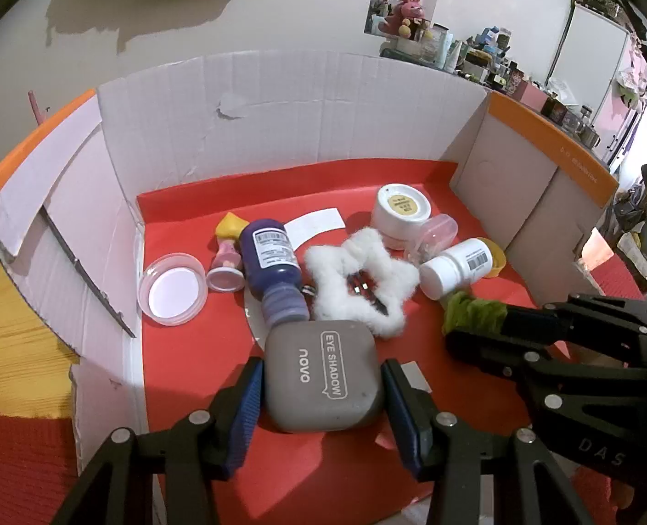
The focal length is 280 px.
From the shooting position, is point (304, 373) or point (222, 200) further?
point (222, 200)

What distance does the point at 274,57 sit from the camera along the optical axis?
12.7 centimetres

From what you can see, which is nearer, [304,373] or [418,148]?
[304,373]

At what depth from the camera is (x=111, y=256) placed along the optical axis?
114 millimetres

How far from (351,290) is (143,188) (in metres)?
0.14

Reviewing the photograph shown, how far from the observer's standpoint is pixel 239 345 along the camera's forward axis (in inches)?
5.00

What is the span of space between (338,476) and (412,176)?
22.0 centimetres

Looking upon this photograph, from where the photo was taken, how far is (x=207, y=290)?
0.14 meters

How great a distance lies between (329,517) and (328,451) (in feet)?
0.10

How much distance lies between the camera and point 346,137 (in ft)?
0.60

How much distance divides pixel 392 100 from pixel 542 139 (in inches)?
4.41

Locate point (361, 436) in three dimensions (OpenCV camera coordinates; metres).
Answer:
(0.016, 0.074, 0.103)

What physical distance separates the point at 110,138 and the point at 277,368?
0.504 ft

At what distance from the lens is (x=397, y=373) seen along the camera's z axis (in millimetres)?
98

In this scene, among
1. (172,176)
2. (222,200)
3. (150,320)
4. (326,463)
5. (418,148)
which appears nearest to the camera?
(326,463)

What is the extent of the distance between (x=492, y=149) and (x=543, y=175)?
0.178 ft

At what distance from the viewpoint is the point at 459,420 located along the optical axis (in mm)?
68

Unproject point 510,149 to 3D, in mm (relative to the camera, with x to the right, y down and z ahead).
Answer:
(146, -94, 174)

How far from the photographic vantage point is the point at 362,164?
0.20 metres

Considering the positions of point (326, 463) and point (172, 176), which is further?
point (172, 176)

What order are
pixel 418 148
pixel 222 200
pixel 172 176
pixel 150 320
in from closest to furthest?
pixel 150 320, pixel 172 176, pixel 222 200, pixel 418 148

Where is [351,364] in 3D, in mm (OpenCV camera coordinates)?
(11, 40, 105)

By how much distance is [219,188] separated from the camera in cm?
17.2
